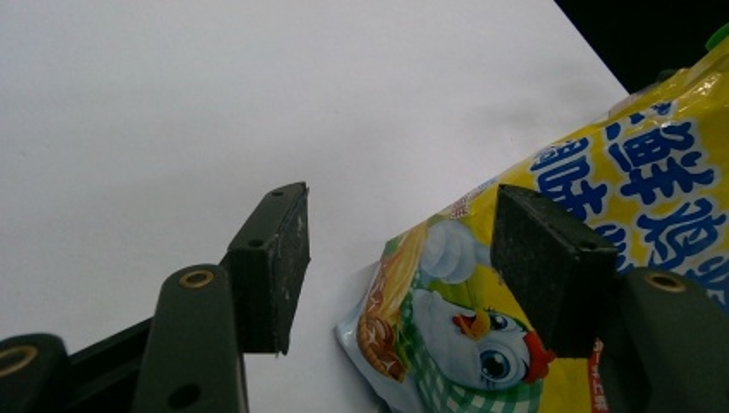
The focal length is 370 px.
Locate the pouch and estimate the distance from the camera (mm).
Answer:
(466, 334), 134 mm

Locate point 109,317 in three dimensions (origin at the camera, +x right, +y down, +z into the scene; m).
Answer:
(-0.102, 0.044, 0.148)

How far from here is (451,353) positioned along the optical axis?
138 millimetres

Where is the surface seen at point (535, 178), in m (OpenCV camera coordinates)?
(0.062, -0.010, 0.134)

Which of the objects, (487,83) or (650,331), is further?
(487,83)

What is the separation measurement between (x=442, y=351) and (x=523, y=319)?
0.033 meters

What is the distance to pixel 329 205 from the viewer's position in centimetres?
22.1

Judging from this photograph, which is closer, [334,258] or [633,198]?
[633,198]

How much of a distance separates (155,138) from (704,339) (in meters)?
0.215

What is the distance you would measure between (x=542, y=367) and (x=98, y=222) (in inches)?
7.22

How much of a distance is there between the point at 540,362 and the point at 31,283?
187 millimetres

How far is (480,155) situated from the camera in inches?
12.35

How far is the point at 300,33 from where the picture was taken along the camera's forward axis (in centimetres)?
28.0

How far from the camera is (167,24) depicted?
228 mm

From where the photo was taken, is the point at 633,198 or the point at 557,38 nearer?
the point at 633,198

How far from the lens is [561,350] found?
2.91 inches

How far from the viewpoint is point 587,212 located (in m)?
0.120

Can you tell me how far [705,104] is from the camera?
10.6 centimetres
